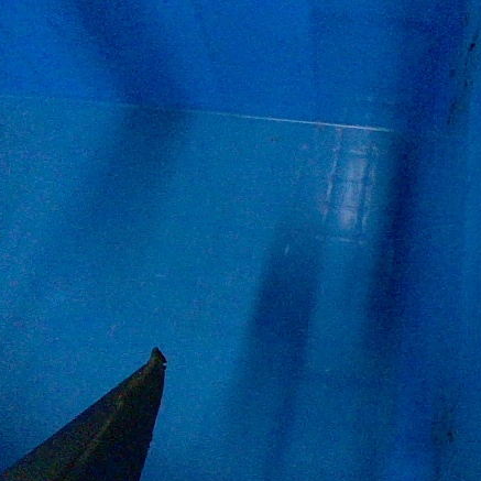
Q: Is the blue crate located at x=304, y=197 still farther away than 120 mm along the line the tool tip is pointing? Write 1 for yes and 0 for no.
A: 1
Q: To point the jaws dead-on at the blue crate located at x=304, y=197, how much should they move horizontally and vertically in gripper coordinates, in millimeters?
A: Left by 8 mm and down by 23 mm.
